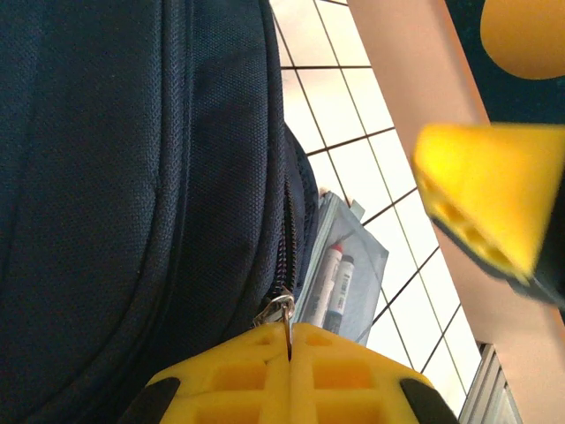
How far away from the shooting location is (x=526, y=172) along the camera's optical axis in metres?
0.12

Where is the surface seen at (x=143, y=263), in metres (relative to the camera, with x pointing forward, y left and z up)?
(0.080, 0.032, -0.011)

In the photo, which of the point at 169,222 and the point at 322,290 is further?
the point at 322,290

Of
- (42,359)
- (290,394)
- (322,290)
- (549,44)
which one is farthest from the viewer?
(549,44)

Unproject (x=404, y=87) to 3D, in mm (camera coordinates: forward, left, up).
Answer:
(565, -202, 207)

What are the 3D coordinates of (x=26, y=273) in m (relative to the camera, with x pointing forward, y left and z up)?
(0.083, 0.061, -0.014)

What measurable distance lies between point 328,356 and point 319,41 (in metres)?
0.46

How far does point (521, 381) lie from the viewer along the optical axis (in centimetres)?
59.2

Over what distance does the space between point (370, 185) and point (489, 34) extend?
279mm

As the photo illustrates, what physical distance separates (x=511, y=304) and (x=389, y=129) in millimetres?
349

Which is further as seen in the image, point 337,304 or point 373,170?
point 373,170

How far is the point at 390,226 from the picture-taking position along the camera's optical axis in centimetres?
46.5

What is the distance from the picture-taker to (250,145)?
3.72 inches

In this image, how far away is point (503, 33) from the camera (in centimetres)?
47.5

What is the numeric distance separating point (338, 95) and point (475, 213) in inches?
14.41

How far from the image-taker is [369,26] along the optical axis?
573 mm

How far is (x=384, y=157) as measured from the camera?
498 millimetres

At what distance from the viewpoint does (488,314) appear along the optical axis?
589 millimetres

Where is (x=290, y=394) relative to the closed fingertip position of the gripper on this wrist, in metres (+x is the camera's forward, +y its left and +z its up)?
(-0.033, 0.000, 0.003)

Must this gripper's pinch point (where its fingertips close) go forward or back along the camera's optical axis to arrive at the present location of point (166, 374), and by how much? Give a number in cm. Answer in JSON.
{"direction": "back", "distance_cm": 2.9}

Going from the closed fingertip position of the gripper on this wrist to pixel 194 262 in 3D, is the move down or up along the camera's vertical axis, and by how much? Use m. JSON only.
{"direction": "up", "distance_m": 0.022}

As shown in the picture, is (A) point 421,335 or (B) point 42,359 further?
(A) point 421,335

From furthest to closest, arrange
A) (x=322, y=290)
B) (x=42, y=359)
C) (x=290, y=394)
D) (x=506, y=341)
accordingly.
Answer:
(x=506, y=341) → (x=322, y=290) → (x=42, y=359) → (x=290, y=394)

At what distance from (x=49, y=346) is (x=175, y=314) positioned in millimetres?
29

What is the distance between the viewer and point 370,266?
40.6cm

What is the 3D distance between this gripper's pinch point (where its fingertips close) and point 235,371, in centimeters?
2.6

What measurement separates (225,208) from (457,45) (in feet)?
1.83
